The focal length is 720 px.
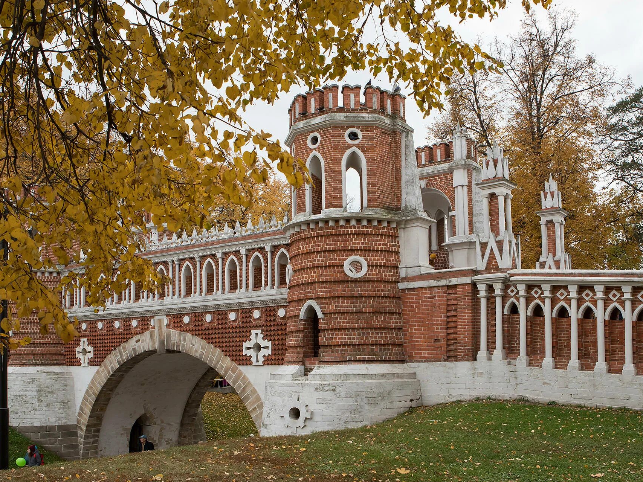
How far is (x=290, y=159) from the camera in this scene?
4.44 metres

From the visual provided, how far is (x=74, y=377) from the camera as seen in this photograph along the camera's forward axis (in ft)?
76.2

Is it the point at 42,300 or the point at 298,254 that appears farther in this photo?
the point at 298,254

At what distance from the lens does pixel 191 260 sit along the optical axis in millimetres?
19401

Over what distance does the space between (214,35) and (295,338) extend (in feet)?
34.6

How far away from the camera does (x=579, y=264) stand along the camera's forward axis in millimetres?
24203

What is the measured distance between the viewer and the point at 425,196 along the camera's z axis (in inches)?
854

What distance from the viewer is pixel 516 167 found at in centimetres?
2466

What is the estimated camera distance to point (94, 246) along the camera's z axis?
17.4 ft

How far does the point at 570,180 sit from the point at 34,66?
864 inches

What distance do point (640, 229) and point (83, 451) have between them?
74.8 feet

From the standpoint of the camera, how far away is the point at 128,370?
2181cm

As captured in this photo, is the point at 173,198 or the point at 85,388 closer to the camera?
the point at 173,198

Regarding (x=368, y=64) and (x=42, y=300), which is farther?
(x=368, y=64)

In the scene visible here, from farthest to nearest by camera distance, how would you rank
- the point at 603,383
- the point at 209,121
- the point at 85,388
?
the point at 85,388 → the point at 603,383 → the point at 209,121

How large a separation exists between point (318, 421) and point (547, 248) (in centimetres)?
1045

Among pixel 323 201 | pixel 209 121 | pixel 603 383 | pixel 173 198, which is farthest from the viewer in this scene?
pixel 323 201

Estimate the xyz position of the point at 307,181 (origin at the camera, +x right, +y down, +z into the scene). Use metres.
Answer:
(-0.10, -0.42, 5.10)

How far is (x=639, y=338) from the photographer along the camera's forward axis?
38.7 ft

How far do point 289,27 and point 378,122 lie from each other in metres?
8.67

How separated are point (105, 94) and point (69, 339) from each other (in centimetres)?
164

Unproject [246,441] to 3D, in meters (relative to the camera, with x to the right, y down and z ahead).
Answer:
(-1.19, 3.17, 11.57)

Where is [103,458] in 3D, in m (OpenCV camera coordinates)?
(-3.25, 3.25, 11.04)
